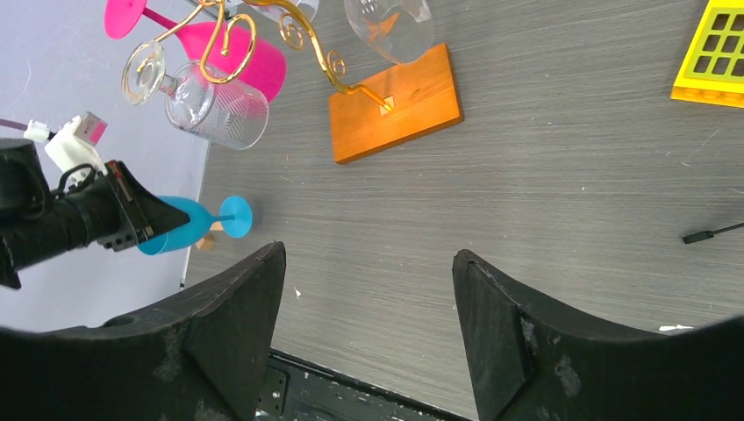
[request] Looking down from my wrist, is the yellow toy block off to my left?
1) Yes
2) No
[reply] 2)
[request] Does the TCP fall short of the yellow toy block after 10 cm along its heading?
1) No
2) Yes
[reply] 2)
